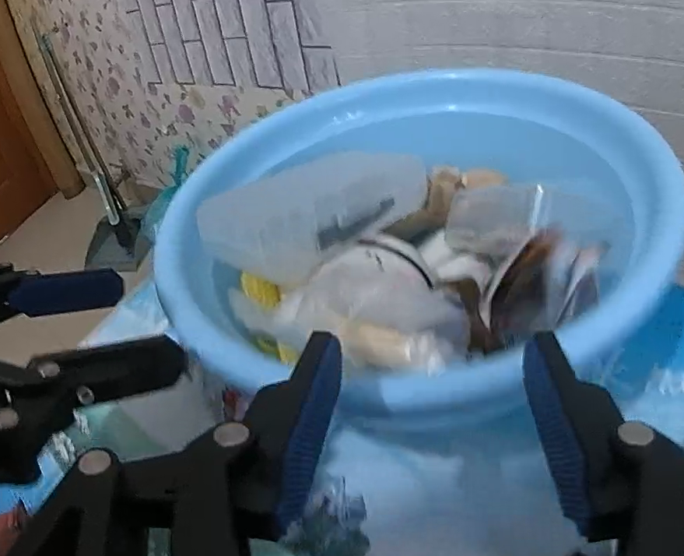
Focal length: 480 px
what's the real distance the basin at column 657, row 176 to the point at column 566, row 410
A rough figure will do.
~0.15 m
Which is at less depth: the point at column 387, row 473 or the basin at column 657, row 176?
the basin at column 657, row 176
how far away is the point at column 92, row 185 from the camera in this shot
A rough figure will do.
~1.92 m
Where along the depth axis is the snack packet at column 540, row 277, counting from the camera? A rough figure will do.
~0.16 m
How much greater is the camera distance to the point at column 357, row 6 than to the point at column 397, row 461? A rough figure will do.
~0.47 m
